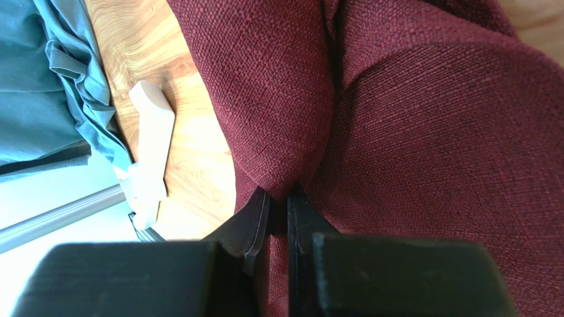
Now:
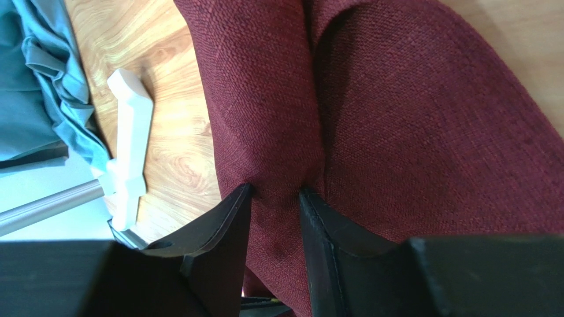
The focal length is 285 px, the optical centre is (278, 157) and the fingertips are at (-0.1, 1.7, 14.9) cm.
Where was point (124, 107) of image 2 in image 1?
[145, 119]
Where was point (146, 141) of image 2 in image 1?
[168, 149]
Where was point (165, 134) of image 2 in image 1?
[185, 145]
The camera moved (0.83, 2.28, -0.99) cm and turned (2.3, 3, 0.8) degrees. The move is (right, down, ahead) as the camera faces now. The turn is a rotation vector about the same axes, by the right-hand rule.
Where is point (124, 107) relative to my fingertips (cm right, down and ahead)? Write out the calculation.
Same point in image 1: (145, 119)
Lens distortion: small
Corrected for the turn = (145, 119) rotated by (-2.3, -3, -0.8) degrees = (127, 132)
Disparity in y = 132 - 107 = 25 px
Pixels from centre = 132 - 157 = -25 px
Depth = (focal length * move down - pixels from centre * move ahead) / disparity = (285 * 2.28 - (-25) * (-0.99)) / 25 = (649.8 - 24.75) / 25 = 625.05 / 25 = 25.0 cm
Right of the camera = (x - centre x) * depth / focal length = (124 - 278) * 25.0 / 285 = -13.5 cm
Down from the camera = (y - centre y) * depth / focal length = (107 - 157) * 25.0 / 285 = -4.4 cm
Offset = (right, down, depth) - fingertips = (-13.5, -4.4, 25.0) - (-0.1, 1.7, 14.9) = (-13.4, -6.1, 10.1) cm
Would closing now pinch that exact spot? no
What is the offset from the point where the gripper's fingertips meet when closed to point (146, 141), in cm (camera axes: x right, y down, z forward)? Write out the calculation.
Same point in image 1: (168, 149)
Lens distortion: small
Corrected for the turn = (168, 149) rotated by (-2.3, -3, -0.8) degrees = (150, 162)
Disparity in y = 162 - 141 = 21 px
Pixels from centre = 162 - 157 = 5 px
Depth = (focal length * move down - pixels from centre * move ahead) / disparity = (285 * 2.28 - 5 * (-0.99)) / 21 = (649.8 - (-4.95)) / 21 = 654.75 / 21 = 31.2 cm
Right of the camera = (x - centre x) * depth / focal length = (146 - 278) * 31.2 / 285 = -14.5 cm
Down from the camera = (y - centre y) * depth / focal length = (141 - 157) * 31.2 / 285 = -1.8 cm
Offset = (right, down, depth) - fingertips = (-14.5, -1.8, 31.2) - (-0.1, 1.7, 14.9) = (-14.4, -3.5, 16.3) cm
Would closing now pinch that exact spot? no
